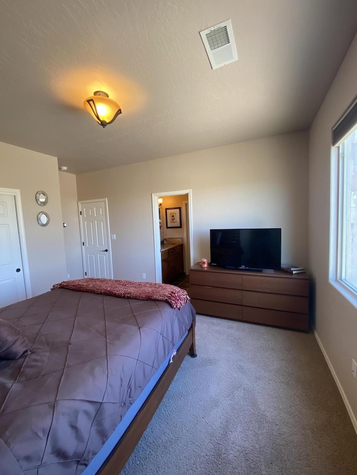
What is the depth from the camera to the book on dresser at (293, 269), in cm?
266.8
